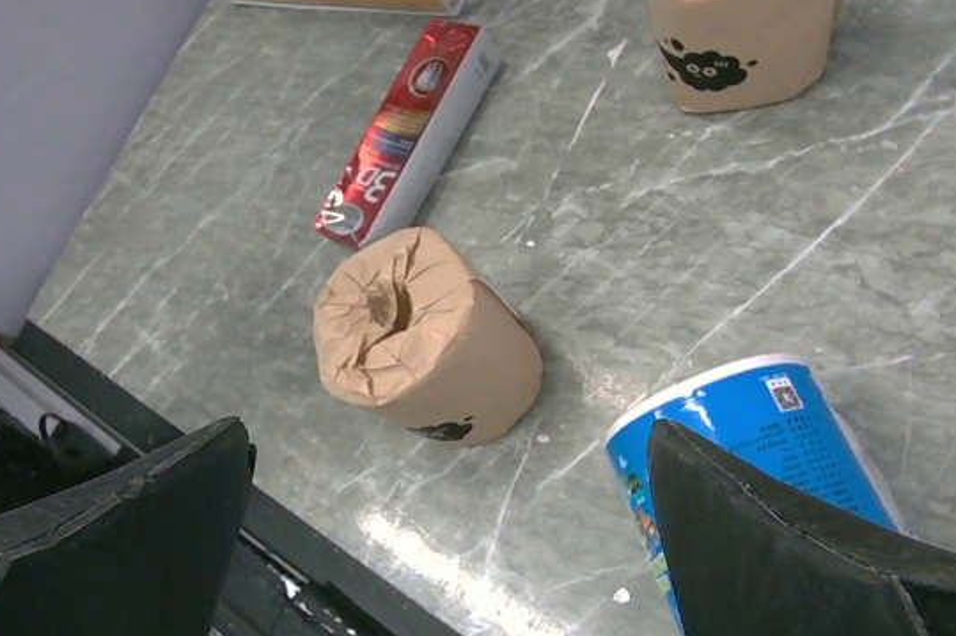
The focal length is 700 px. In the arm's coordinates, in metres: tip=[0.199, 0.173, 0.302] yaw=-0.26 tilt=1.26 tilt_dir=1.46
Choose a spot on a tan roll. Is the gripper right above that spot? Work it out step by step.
Tan roll: pixel (419, 346)
Where the gripper would land: (686, 544)
Gap right in the image ≈ -0.109 m
Gap up in the image ≈ 0.097 m
Image right, in the arm's axes = (cos(yaw), sin(yaw)) = (cos(-0.26), sin(-0.26)) = (0.966, -0.257)
Image up, in the arm's axes = (-sin(yaw), cos(yaw)) = (0.257, 0.966)
Move = gap right · image right + gap up · image up = -0.109 · (0.966, -0.257) + 0.097 · (0.257, 0.966) = (-0.080, 0.122) m
New position = tip + move = (0.199, 0.173) + (-0.080, 0.122) = (0.119, 0.295) m
Distance to move = √((-0.080)² + 0.122²) = 0.146 m
Lined up (within 0.02 m)? 0.146 ≥ 0.02, so no
